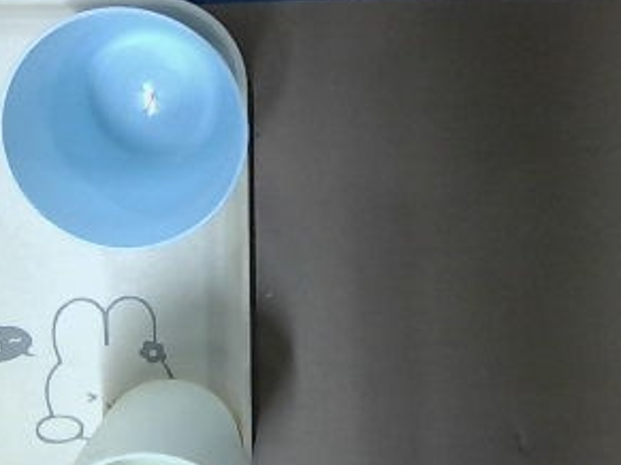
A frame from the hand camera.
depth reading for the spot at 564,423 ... 42.9 cm
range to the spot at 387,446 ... 42.9 cm
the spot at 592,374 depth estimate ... 42.3 cm
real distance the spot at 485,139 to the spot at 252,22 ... 10.3 cm
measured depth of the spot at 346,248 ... 40.4 cm
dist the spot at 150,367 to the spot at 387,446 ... 10.5 cm
